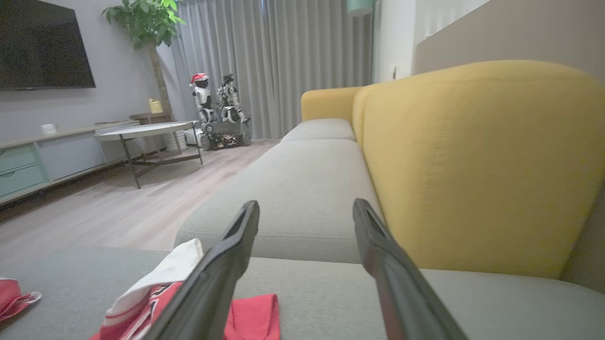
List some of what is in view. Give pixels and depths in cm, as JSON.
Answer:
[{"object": "garment", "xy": [251, 316], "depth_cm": 28.7}, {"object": "low table", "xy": [146, 131], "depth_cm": 185.7}]

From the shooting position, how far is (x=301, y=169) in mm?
907

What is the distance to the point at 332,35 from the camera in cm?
313.8

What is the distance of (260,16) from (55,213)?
3.25 m

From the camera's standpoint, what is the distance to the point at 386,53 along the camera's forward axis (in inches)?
89.15

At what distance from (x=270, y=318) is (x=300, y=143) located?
1.19 m

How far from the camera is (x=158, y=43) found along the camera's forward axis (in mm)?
2834

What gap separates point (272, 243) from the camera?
550 mm

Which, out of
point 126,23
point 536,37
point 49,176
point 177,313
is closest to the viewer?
point 177,313

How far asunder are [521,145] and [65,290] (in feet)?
2.48

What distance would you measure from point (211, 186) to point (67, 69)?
1.82m

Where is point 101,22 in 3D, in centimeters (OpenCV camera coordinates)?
(-218.5, -181.2, 240.4)

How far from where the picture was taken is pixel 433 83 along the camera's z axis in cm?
44.3

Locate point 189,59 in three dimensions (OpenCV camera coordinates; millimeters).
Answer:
(-1726, -1987, 3512)

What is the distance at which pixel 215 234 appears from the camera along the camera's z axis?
0.58 metres

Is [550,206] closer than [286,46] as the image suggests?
Yes

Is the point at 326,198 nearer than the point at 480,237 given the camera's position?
No

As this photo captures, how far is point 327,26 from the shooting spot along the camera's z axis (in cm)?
311.2
